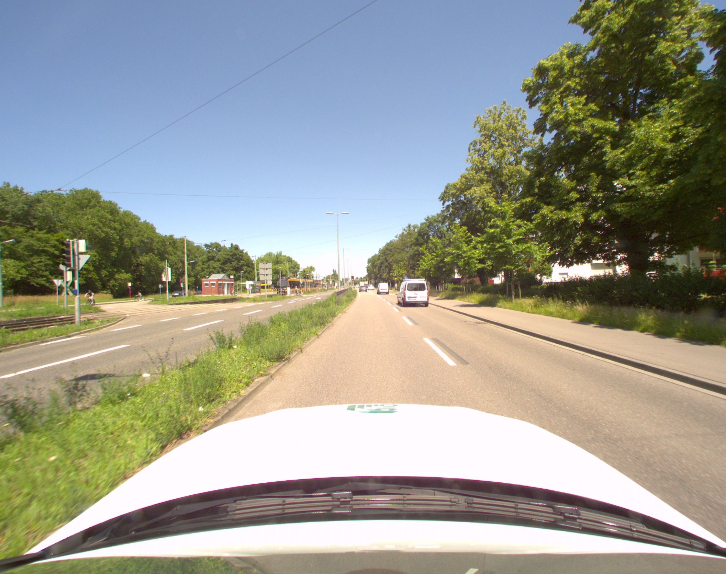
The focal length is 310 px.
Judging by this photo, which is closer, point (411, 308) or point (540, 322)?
point (540, 322)

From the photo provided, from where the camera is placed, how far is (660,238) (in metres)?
16.2

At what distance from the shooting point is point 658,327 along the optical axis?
7.84 m

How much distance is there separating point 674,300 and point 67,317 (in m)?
30.9

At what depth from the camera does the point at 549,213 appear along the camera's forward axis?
16.7m

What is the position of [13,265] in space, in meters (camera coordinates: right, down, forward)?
(-43.91, -2.67, 40.18)

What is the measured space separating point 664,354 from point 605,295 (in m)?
11.0

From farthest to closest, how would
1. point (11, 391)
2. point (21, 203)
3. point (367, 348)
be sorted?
1. point (21, 203)
2. point (367, 348)
3. point (11, 391)

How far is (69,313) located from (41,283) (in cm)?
4150

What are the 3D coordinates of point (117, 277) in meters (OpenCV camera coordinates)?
(-49.95, -1.82, 64.99)

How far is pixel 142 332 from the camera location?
12.0 metres

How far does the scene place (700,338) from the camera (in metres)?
6.81

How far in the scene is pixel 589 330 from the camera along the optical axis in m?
8.76

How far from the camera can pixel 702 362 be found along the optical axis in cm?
521

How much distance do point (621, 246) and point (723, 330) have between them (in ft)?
45.9

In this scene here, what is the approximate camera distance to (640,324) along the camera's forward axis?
27.7 feet

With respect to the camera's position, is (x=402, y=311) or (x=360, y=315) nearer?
(x=360, y=315)

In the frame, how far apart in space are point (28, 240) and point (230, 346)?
65.8 metres

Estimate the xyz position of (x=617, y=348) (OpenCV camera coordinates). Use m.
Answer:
(5.34, 1.28, 6.51)

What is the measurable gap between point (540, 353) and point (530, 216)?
16079mm

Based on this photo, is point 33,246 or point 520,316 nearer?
point 520,316

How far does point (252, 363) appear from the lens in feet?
18.6

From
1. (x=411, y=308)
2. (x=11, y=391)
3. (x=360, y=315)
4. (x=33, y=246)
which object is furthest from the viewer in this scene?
(x=33, y=246)
